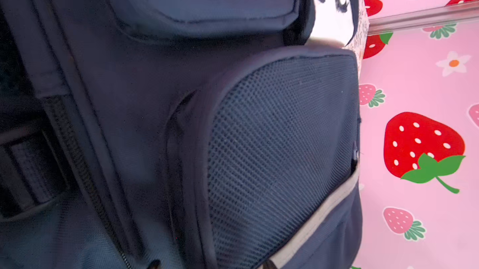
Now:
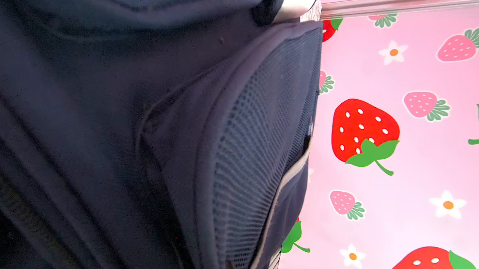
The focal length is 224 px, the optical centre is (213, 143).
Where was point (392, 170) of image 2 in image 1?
[457, 187]
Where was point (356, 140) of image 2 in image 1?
[412, 154]
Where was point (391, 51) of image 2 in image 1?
[450, 62]
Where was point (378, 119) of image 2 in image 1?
[438, 132]
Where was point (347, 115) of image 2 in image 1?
[401, 128]
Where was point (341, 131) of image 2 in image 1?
[394, 146]
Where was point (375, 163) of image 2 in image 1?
[436, 179]
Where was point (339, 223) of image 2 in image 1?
[395, 243]
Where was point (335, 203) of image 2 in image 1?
[389, 220]
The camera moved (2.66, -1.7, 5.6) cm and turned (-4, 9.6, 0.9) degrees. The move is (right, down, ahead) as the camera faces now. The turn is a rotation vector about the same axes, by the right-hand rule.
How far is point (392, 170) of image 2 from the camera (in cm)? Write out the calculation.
Match in image 1: (457, 187)
Lens distortion: small
With the camera's turn undone = (457, 187) rotated by (4, -9.6, -0.9) degrees = (386, 163)
Disparity in y = 163 - 170 = -7 px, too small to triangulate
Estimated depth ≈ 61.2 cm
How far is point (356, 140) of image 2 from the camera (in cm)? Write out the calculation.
Match in image 1: (412, 154)
Lens distortion: small
With the camera's turn undone = (412, 154) rotated by (4, -9.6, -0.9) degrees = (353, 135)
Disparity in y = 135 - 140 = -5 px, too small to triangulate
Estimated depth ≈ 66.1 cm
